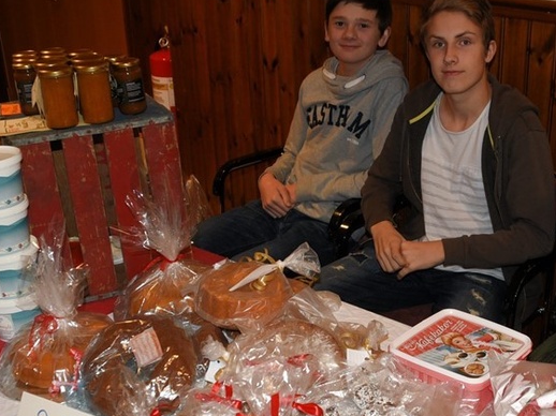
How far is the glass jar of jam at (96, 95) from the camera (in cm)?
172.6
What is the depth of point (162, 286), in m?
1.63
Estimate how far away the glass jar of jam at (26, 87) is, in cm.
179.0
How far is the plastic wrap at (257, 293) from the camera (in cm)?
152.1
